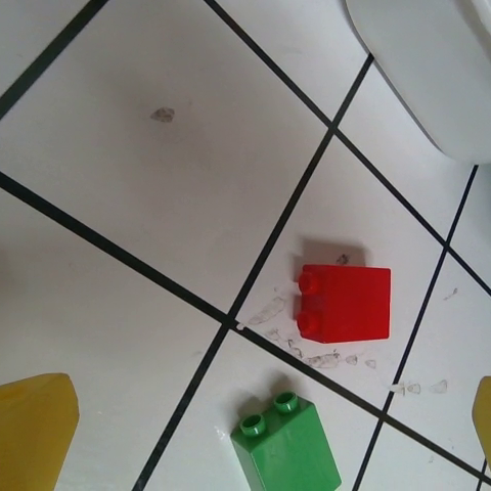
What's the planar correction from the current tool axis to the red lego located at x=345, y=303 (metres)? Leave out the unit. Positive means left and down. -0.030, 0.023
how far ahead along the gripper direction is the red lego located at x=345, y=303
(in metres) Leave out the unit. 0.071
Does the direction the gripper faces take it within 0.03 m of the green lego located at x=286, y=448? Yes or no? no
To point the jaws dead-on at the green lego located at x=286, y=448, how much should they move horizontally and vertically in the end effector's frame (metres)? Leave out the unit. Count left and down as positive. -0.005, 0.061
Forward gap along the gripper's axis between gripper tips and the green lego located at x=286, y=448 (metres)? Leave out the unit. 0.032
